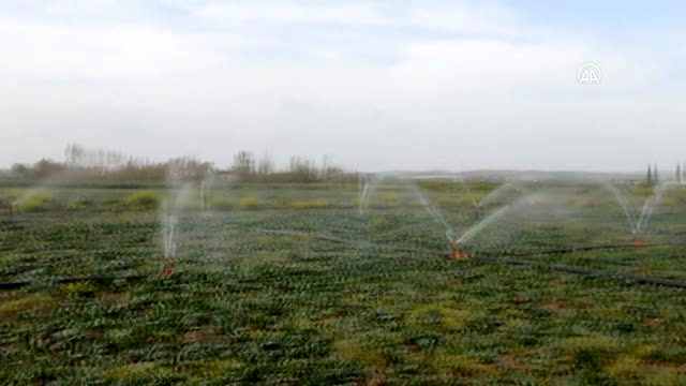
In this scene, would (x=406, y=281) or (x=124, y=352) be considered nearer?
(x=124, y=352)

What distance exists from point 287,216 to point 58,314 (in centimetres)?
1733

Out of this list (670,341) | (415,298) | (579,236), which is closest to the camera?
(670,341)

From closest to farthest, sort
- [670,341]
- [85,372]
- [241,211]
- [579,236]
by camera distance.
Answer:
[85,372] → [670,341] → [579,236] → [241,211]

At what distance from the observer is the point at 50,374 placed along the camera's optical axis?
19.6 feet

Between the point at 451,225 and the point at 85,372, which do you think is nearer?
the point at 85,372

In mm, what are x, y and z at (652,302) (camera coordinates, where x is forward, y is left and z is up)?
(9125, -3573, -1269)

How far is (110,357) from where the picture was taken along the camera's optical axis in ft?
21.3

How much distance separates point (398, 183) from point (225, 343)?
4684 centimetres

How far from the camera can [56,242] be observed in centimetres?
1599

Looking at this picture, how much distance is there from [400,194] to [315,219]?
753 inches

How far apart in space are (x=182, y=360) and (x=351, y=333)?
5.59 feet

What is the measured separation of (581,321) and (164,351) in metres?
4.17

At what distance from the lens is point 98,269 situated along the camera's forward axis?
11648mm

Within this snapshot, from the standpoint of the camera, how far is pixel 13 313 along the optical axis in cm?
844

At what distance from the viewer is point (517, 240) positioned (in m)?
17.3

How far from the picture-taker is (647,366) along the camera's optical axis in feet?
20.7

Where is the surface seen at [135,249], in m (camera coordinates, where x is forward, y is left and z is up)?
(14.59, 3.83, -1.04)

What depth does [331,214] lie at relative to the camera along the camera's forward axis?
26406 mm

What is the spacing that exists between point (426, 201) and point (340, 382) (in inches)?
1292

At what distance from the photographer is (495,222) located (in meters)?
23.7

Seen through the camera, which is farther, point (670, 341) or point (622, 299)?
point (622, 299)

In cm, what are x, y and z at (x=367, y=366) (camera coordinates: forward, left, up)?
(626, -19, -137)
